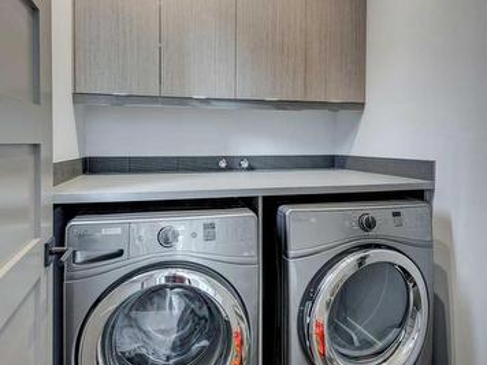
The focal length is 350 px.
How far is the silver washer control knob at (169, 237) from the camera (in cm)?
123.3
